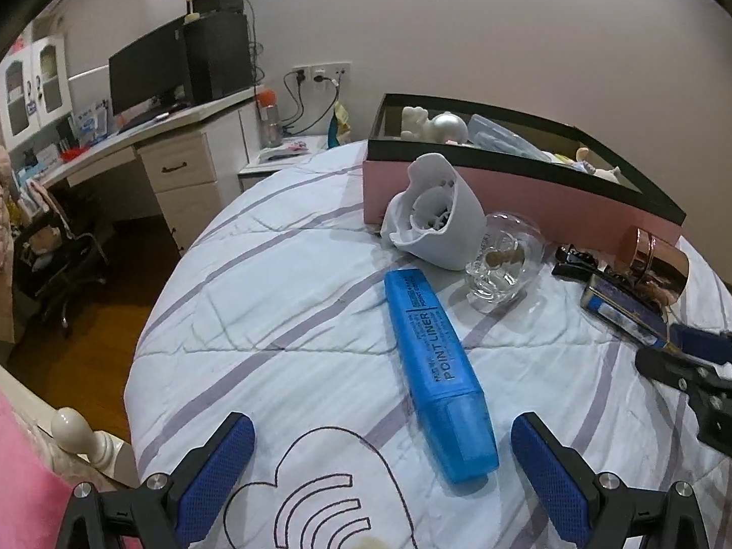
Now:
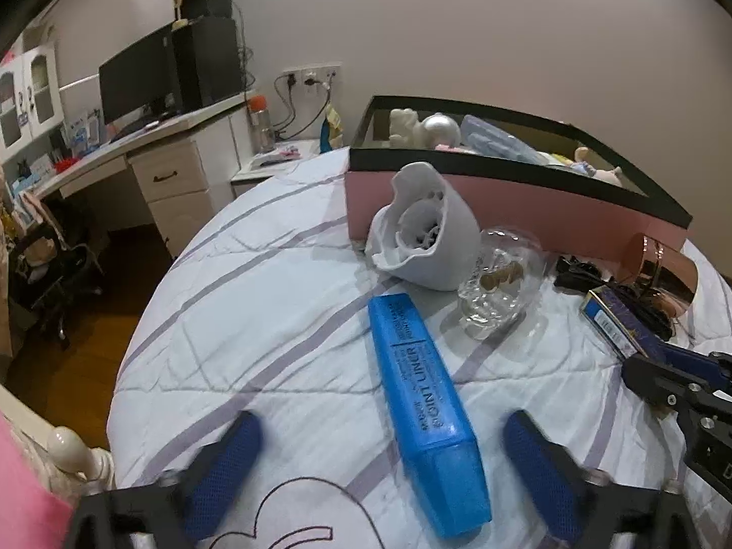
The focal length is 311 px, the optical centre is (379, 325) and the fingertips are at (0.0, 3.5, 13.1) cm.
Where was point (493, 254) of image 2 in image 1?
[498, 234]
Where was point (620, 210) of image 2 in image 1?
[617, 205]
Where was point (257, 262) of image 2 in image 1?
[279, 240]
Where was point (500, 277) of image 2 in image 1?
[503, 256]
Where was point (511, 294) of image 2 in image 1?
[512, 274]
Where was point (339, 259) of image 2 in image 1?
[356, 240]
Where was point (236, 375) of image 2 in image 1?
[260, 336]
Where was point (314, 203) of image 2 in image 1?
[331, 191]
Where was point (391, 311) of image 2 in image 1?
[406, 282]
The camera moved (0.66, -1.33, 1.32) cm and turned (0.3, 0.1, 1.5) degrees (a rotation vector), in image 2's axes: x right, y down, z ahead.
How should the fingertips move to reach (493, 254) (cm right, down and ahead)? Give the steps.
Same point in image 1: (498, 234)
Lens distortion: too large to triangulate
Depth ≈ 13.6 cm
Right of the camera ≈ 5.3 cm
Down from the camera ≈ -3.3 cm
From the fingertips = (right, down, depth) - fingertips = (5.3, -3.3, 13.6) - (0.0, 3.5, 13.1) = (5.3, -6.8, 0.5) cm
Between the fingers? no
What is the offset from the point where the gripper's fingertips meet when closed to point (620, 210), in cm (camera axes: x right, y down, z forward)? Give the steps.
Same point in image 1: (617, 205)
Lens distortion: too large to triangulate
Depth ≈ 15.0 cm
Right of the camera ≈ 16.1 cm
Down from the camera ≈ -7.7 cm
From the fingertips = (right, down, depth) - fingertips = (16.1, -7.7, 15.0) - (0.0, 3.5, 13.1) = (16.1, -11.2, 1.9) cm
Between the fingers? no
